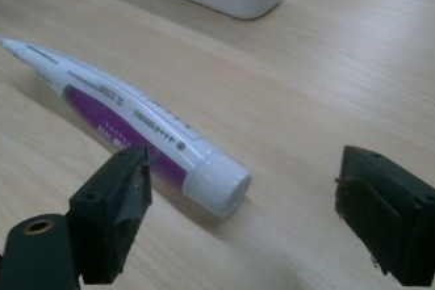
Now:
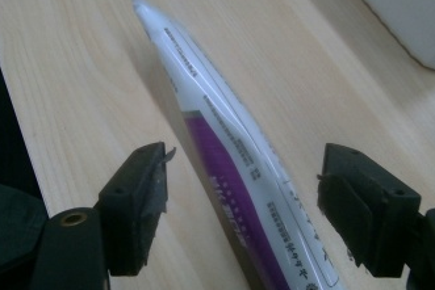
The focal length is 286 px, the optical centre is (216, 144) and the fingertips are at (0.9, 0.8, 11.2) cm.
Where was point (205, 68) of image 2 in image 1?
[64, 57]
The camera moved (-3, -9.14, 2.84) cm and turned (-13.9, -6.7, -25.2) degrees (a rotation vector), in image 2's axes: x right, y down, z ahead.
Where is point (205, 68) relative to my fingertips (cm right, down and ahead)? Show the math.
Same point in image 1: (64, 57)
Lens distortion: small
With the camera's turn undone = (64, 57) rotated by (13.9, 6.7, 25.2) degrees = (157, -75)
Parallax in y = -75 − 68 = -143 px
Pixels from centre = -75 − 144 = -219 px
Depth = (focal length × move down − pixels from centre × move ahead) ÷ parallax = (286 × (-9.14) − (-219) × 2.84) ÷ (-143) = (-2614.04 − (-621.96)) ÷ (-143) = -1992.08 ÷ (-143) = 13.9 cm
Right of the camera = (x − centre x) × depth ÷ focal length = (205 − 216) × 13.9 ÷ 286 = -0.5 cm
Down from the camera = (y − centre y) × depth ÷ focal length = (68 − 144) × 13.9 ÷ 286 = -3.7 cm
From the fingertips = (right, down, depth) − fingertips = (-0.5, -3.7, 13.9) − (0.9, 0.8, 11.2) = (-1.4, -4.5, 2.7) cm
Would the fingertips close on that exact spot? no
